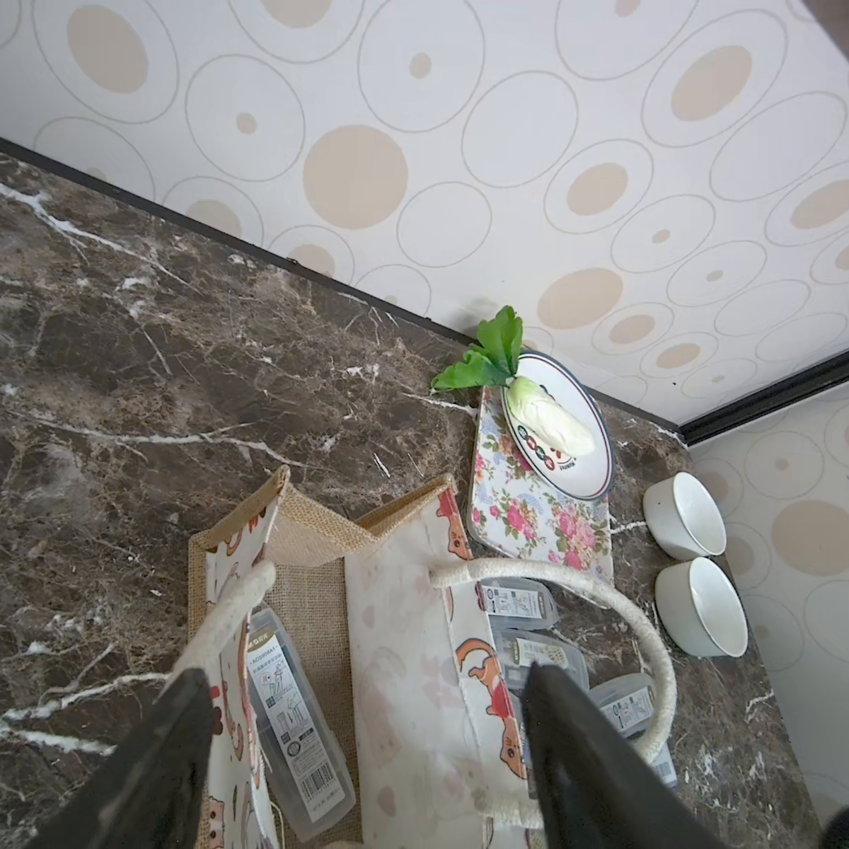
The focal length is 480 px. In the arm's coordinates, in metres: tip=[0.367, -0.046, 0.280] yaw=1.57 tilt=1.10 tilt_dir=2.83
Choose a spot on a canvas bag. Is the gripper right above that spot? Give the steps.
Canvas bag: at (384, 614)
Where the gripper would land: (145, 719)
Error right in the picture ≈ 0.139 m
Error up in the picture ≈ 0.062 m
Picture right, in the arm's axes = (cos(yaw), sin(yaw)) = (cos(1.57), sin(1.57)) = (0.001, 1.000)
Picture up, in the arm's axes = (-sin(yaw), cos(yaw)) = (-1.000, 0.001)
Move = error right * picture right + error up * picture up = 0.139 * (0.001, 1.000) + 0.062 * (-1.000, 0.001) = (-0.062, 0.139) m
New position = tip + move = (0.367, -0.046) + (-0.062, 0.139) = (0.305, 0.093) m
Length of the move = sqrt((-0.062)^2 + 0.139^2) = 0.152 m
Lined up (within 0.02 m)? 0.152 >= 0.02, so no
